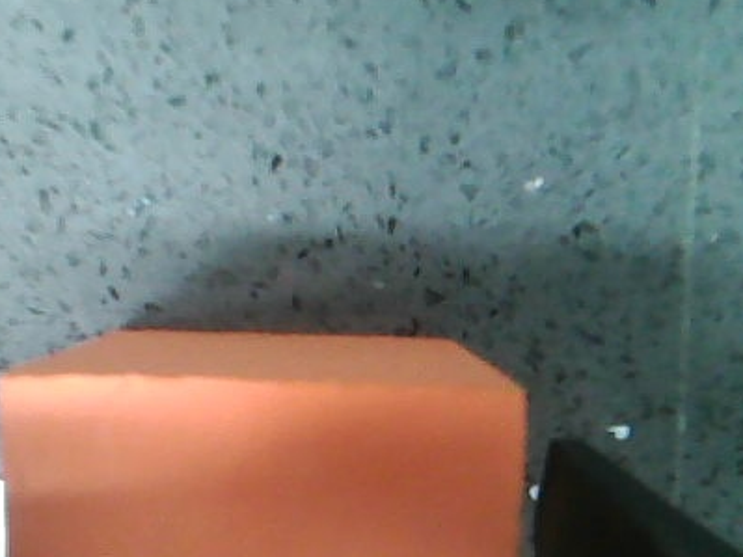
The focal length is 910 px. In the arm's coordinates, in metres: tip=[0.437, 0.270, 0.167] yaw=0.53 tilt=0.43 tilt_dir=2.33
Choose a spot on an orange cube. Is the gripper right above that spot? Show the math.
Orange cube: pixel (265, 526)
Where the gripper would land: (279, 518)
Error right in the picture ~ 0.001 m
Error up in the picture ~ 0.003 m
Picture right, in the arm's axes = (cos(yaw), sin(yaw)) = (cos(0.53), sin(0.53)) = (0.863, 0.506)
Picture up, in the arm's axes = (-sin(yaw), cos(yaw)) = (-0.506, 0.863)
Move = error right * picture right + error up * picture up = 0.001 * (0.863, 0.506) + 0.003 * (-0.506, 0.863) = (-0.001, 0.003) m
New position = tip + move = (0.437, 0.270) + (-0.001, 0.003) = (0.436, 0.273) m
Length of the move = sqrt((-0.001)**2 + 0.003**2) = 0.003 m
Lined up (within 0.02 m)? 0.003 < 0.02, so yes
